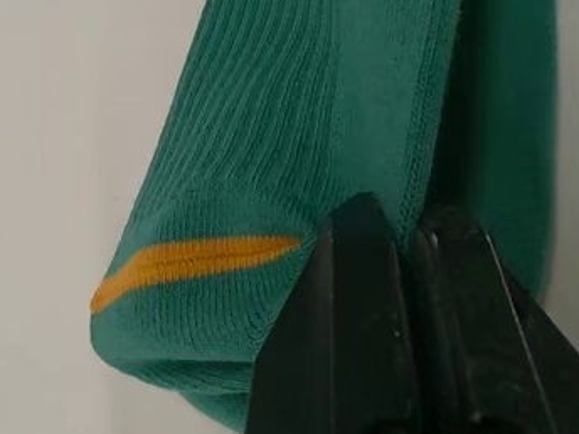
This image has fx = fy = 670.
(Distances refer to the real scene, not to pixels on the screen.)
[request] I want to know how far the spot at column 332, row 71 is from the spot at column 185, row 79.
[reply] Close to 1.2 inches.
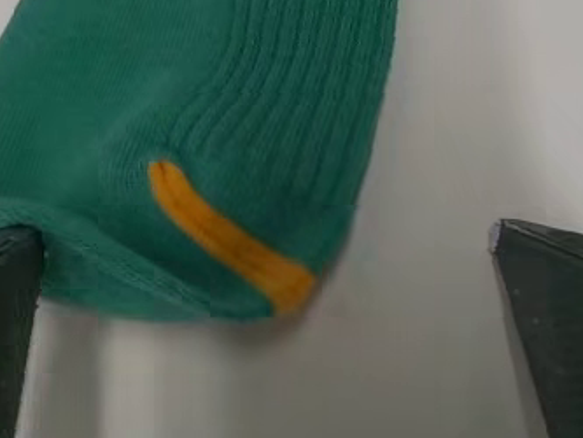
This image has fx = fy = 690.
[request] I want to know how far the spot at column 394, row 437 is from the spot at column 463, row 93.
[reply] Close to 2.1 inches.
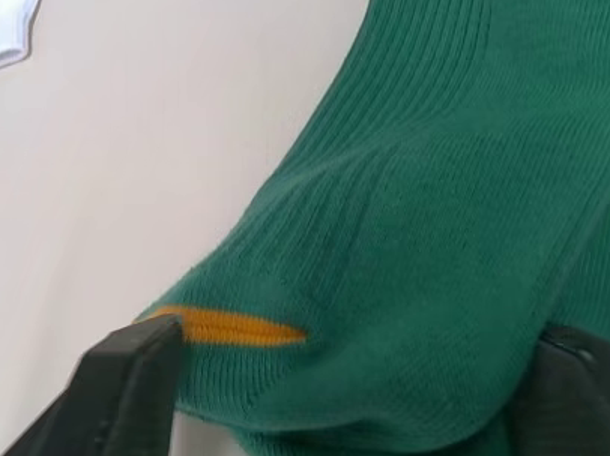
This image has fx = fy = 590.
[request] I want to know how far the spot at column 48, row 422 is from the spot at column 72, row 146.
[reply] Close to 5.8 inches.
